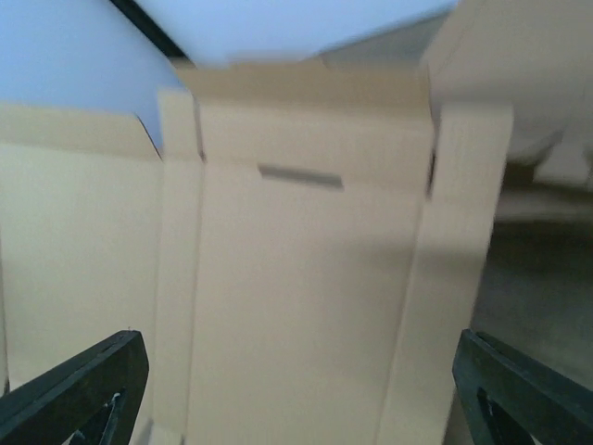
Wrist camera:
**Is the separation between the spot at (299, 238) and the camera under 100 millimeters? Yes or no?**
No

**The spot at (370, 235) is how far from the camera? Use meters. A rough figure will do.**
0.18 meters

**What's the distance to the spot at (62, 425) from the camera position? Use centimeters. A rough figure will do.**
6 centimeters

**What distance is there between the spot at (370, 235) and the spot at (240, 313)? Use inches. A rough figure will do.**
4 inches

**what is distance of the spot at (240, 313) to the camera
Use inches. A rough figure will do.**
9 inches

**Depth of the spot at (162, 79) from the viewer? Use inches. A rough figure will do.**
32 inches

